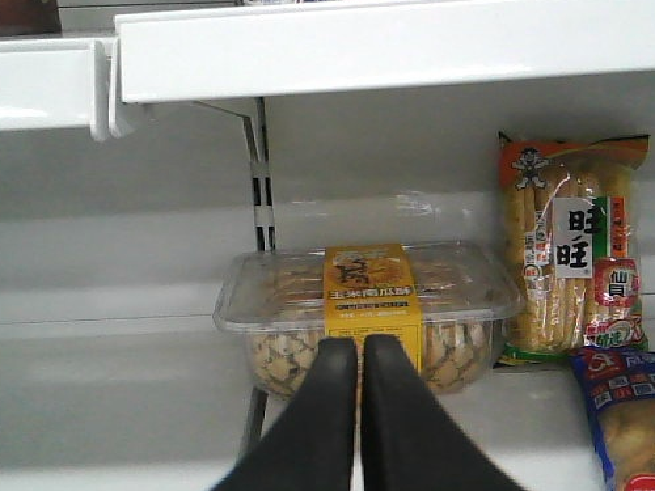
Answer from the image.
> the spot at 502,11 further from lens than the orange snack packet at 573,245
No.
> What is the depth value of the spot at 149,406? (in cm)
About 56.2 centimeters.
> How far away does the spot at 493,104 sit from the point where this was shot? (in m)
The depth is 0.581 meters.
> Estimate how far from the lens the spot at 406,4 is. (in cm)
It's 22.2 centimeters away.
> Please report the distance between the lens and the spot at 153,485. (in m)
Approximately 0.471 meters.
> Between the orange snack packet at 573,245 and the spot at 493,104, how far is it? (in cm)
Roughly 14.6 centimeters in a straight line.
